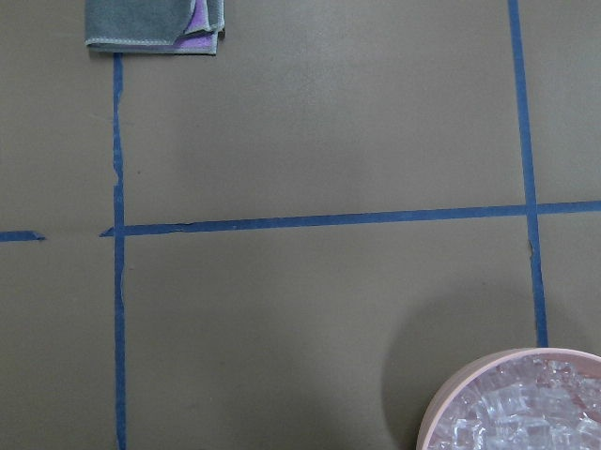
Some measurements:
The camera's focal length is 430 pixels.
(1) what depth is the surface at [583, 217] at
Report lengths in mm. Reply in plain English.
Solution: Looks like 421 millimetres.
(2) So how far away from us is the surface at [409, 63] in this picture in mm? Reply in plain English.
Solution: Estimated at 435 millimetres.
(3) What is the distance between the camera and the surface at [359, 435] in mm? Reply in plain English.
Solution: Approximately 409 millimetres.
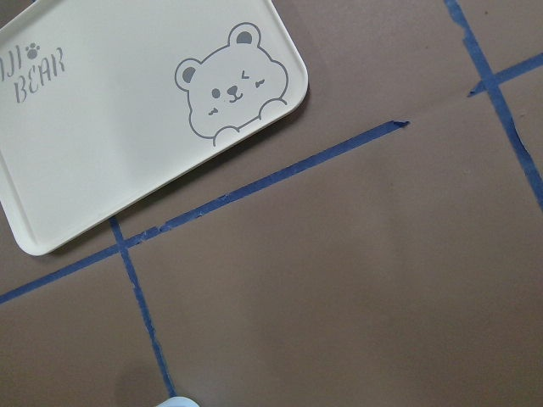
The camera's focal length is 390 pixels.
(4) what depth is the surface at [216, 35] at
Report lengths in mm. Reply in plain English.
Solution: Looks like 405 millimetres.
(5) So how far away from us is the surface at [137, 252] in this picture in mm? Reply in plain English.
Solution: Estimated at 427 millimetres.
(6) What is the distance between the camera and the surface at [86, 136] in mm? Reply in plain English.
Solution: Approximately 445 millimetres.
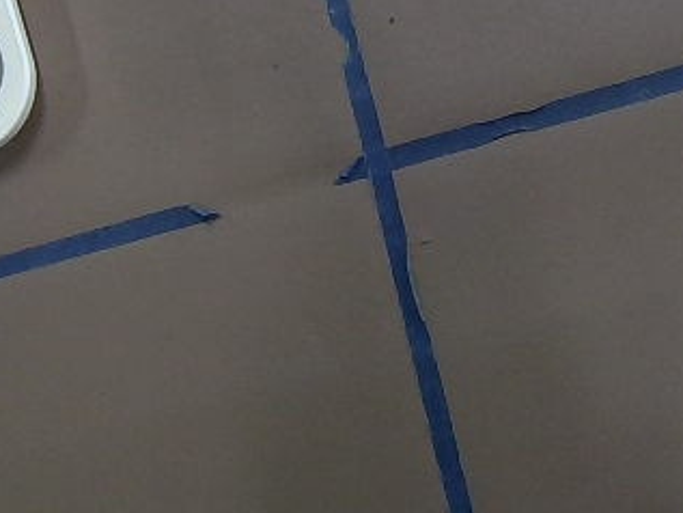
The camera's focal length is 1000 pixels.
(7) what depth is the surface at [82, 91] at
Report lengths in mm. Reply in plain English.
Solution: Looks like 453 millimetres.
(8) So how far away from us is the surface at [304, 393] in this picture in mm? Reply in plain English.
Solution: Estimated at 430 millimetres.
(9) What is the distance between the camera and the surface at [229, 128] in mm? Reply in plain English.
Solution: Approximately 437 millimetres.
